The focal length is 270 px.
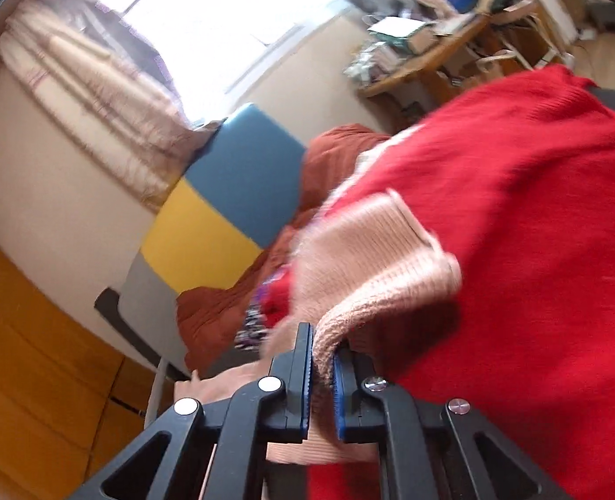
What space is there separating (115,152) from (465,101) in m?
1.213

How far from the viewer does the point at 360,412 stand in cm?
6.5

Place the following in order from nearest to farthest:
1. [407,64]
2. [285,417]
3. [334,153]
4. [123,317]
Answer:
1. [285,417]
2. [334,153]
3. [407,64]
4. [123,317]

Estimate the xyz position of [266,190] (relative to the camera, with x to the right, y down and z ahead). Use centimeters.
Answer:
(-14.1, -20.4, 91.6)

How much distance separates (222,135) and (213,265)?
1.580ft

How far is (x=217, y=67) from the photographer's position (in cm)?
100.9

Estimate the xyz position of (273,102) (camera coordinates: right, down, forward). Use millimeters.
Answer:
(-152, -644, 1059)

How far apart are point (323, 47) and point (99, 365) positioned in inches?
82.35

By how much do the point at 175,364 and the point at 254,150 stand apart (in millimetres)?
1023

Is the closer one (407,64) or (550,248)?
(550,248)

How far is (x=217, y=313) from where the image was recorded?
2.610 feet

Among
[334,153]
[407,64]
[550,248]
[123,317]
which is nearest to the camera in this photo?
[550,248]

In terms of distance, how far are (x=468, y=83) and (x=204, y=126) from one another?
96.4cm

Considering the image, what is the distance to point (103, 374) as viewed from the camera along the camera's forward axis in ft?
3.750

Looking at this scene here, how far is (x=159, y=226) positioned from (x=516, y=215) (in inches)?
44.35

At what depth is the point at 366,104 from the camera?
1.109m

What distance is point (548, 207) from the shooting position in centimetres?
9.5

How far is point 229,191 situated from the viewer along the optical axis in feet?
3.019

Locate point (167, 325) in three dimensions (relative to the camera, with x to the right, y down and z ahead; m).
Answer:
(-0.623, 0.329, 1.054)

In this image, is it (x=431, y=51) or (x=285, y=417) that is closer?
(x=285, y=417)

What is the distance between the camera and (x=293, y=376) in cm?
8.3

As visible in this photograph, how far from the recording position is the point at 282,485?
0.203m
